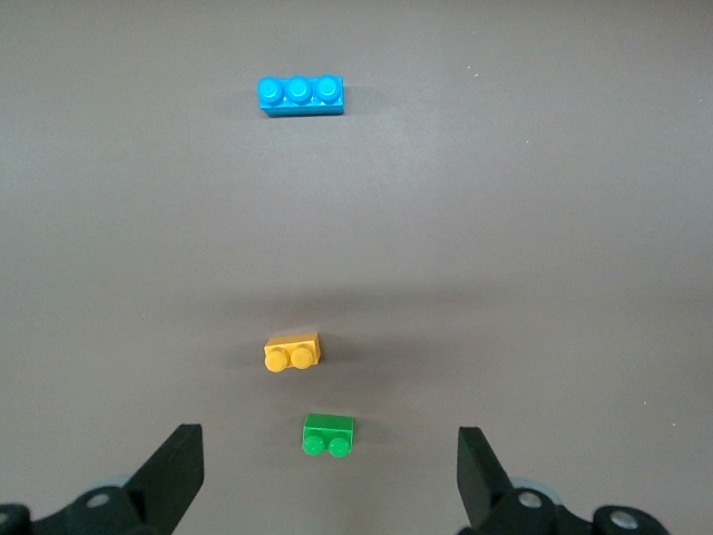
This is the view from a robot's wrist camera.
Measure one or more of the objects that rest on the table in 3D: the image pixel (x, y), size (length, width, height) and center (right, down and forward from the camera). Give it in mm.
- blue toy brick: [298, 95]; [92, 36, 54]; [-60, -191, 491] mm
- yellow toy brick: [299, 351]; [63, 34, 49]; [-77, 102, 539] mm
- green toy brick: [321, 433]; [60, 34, 51]; [-35, 213, 554] mm

